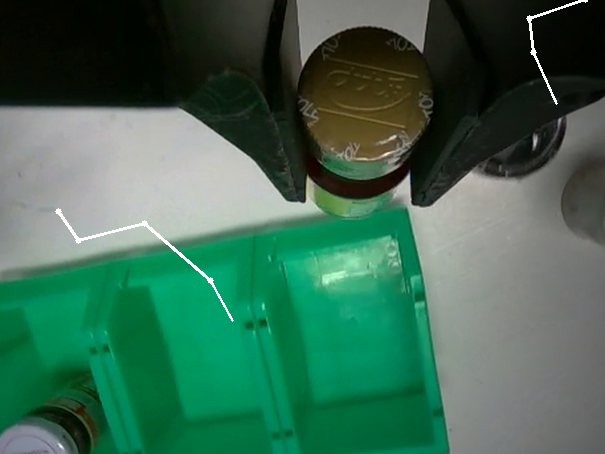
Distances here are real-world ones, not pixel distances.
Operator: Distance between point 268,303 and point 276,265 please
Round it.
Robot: Approx. 0.05 metres.
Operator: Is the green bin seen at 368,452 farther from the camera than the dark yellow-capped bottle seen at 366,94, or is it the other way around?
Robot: The green bin.
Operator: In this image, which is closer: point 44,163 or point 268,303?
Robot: Point 268,303.
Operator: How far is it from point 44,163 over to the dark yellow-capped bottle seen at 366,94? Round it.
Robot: Approx. 0.42 metres.
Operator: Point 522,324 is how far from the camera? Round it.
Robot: Approx. 0.42 metres.
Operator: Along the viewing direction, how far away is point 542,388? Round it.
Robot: Approx. 0.43 metres.
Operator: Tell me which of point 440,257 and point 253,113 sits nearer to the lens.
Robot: Point 253,113.
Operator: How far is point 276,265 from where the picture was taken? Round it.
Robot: Approx. 0.42 metres.
